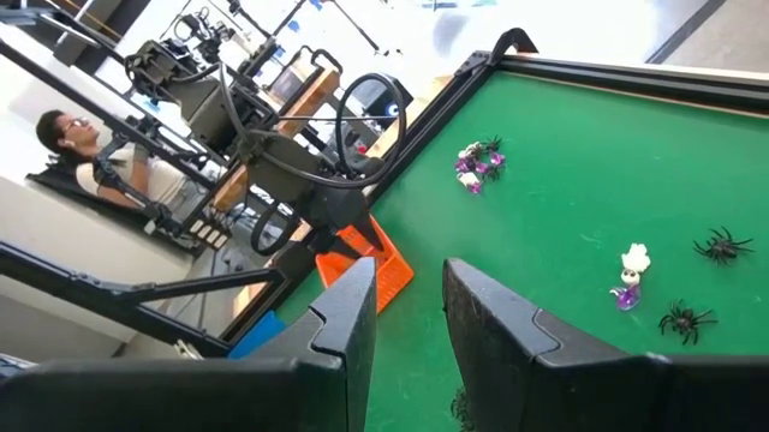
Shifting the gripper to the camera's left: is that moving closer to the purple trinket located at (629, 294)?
no
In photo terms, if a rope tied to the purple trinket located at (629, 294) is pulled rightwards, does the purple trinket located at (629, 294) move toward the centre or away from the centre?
away from the centre
